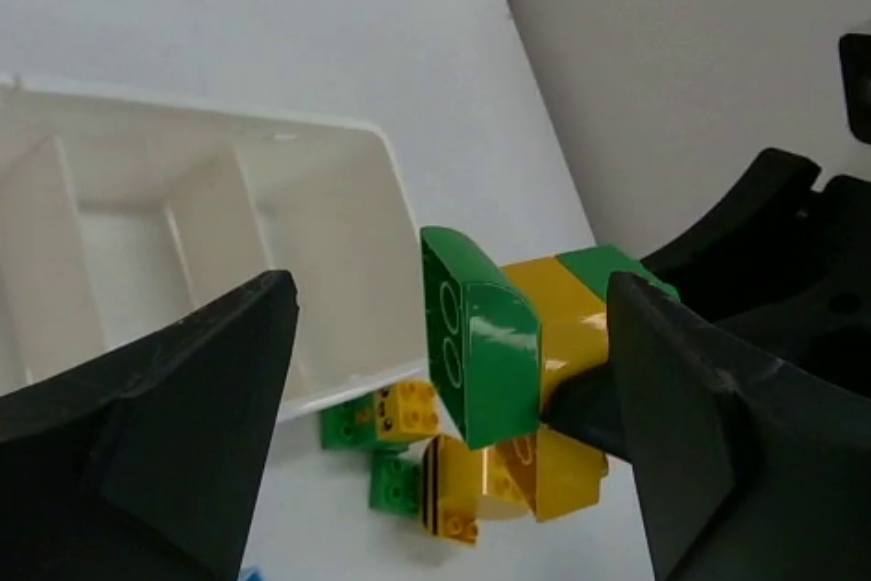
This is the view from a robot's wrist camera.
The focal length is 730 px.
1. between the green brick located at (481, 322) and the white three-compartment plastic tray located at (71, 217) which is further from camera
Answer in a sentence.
The white three-compartment plastic tray is the more distant one.
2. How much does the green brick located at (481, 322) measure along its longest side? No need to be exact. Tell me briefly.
About 48 mm, I think.
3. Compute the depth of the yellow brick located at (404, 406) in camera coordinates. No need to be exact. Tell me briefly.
Somewhere near 405 mm.
